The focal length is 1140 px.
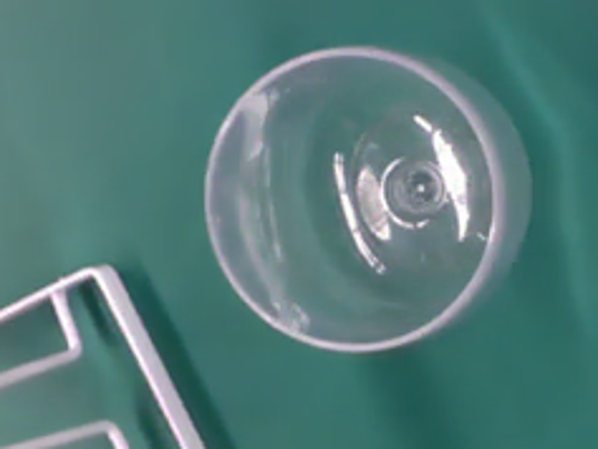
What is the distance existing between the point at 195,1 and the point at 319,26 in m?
0.048

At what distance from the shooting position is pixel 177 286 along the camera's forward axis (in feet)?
1.475

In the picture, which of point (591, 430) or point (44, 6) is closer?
point (591, 430)

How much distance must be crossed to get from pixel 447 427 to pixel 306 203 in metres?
0.100

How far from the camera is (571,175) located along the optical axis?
1.332 ft

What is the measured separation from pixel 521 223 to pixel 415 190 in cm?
4.1

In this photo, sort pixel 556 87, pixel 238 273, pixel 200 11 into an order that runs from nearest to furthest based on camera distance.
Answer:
pixel 238 273, pixel 556 87, pixel 200 11

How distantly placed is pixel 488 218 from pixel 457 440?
0.281 ft

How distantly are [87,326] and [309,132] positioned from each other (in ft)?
0.384

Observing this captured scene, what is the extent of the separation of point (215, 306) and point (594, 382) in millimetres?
148

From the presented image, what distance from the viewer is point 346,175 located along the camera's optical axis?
16.84 inches

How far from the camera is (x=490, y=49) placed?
1.349 ft

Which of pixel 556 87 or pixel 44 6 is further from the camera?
pixel 44 6

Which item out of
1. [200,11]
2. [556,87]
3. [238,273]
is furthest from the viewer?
[200,11]

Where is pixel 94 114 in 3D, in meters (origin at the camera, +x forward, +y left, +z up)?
(0.454, 0.077, 0.042)

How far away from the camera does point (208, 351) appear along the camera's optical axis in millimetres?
448

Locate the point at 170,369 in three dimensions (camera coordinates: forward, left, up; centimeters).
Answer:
(45.3, 5.0, -5.7)

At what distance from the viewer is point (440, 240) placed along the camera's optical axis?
0.420m

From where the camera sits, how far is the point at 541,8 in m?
0.405

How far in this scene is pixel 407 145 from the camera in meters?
0.421

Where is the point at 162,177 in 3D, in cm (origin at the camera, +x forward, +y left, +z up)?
(44.8, 5.2, 1.8)

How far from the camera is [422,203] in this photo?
42.0cm

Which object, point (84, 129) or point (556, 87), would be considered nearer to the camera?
point (556, 87)
